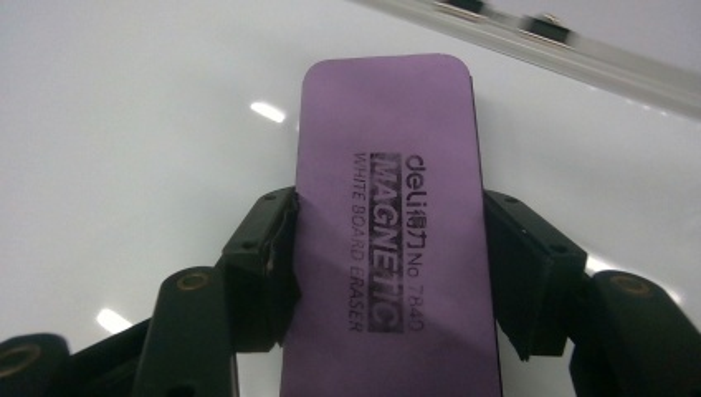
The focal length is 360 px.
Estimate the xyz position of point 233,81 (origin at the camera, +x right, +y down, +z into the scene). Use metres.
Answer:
(-0.046, -0.047, 0.144)

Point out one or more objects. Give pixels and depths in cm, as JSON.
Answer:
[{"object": "flat purple rectangular whiteboard eraser", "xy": [394, 224], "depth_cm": 8.5}]

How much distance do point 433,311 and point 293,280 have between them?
0.107 ft

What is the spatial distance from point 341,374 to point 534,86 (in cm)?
11.9

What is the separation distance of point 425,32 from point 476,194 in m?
0.087

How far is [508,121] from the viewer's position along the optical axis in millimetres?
129

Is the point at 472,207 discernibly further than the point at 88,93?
No

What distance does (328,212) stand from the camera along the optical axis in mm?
88

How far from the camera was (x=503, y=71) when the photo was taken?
5.29 inches

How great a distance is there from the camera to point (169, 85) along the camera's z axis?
147mm

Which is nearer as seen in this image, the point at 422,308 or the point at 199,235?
the point at 422,308

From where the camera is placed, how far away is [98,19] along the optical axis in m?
0.161

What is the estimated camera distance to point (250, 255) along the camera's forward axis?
0.222 feet

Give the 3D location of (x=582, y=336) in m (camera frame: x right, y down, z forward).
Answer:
(0.043, 0.025, 0.066)

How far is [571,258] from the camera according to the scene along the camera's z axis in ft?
0.214

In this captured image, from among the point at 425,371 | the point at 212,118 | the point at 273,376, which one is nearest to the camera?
the point at 425,371

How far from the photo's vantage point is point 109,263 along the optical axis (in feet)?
0.416
